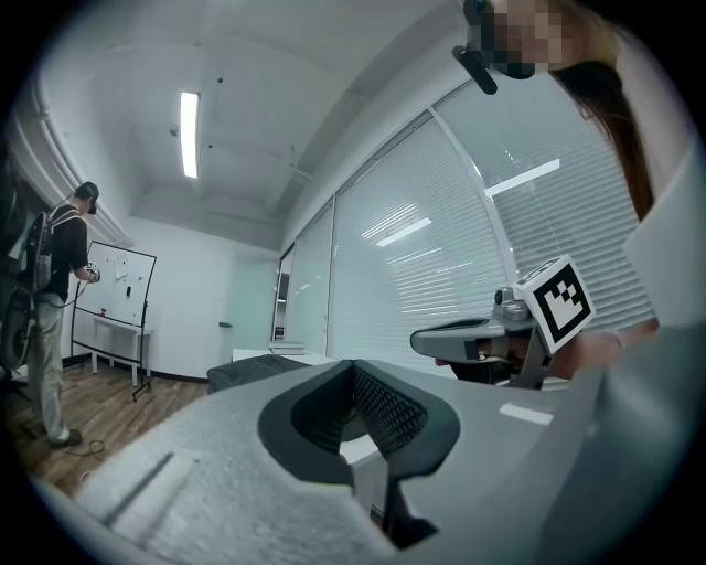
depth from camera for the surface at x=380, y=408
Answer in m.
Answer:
0.08 m
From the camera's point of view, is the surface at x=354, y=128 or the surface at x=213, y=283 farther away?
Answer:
the surface at x=213, y=283
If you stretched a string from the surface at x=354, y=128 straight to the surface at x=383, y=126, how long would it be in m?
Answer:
0.74 m
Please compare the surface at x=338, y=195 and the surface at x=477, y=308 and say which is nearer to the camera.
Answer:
the surface at x=477, y=308
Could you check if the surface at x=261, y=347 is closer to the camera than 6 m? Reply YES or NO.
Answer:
YES
